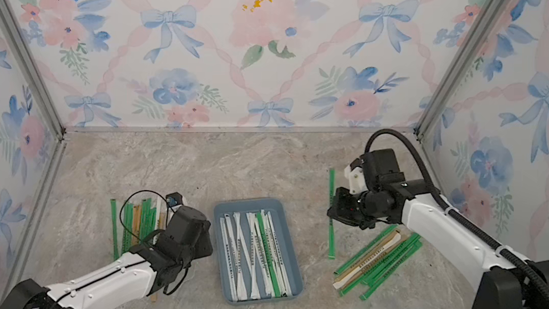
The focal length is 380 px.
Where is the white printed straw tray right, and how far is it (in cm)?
(286, 290), 89.7 cm
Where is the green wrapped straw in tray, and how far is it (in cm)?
(259, 218), 102.0 cm
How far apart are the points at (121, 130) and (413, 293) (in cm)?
96.0
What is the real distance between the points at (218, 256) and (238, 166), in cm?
30.0
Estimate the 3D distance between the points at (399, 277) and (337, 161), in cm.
37.8
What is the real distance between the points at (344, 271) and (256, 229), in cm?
23.5
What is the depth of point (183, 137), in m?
1.219
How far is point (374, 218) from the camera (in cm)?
76.9
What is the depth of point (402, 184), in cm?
65.7
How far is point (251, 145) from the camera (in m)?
1.200
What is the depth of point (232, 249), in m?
0.964
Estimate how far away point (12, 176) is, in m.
1.016
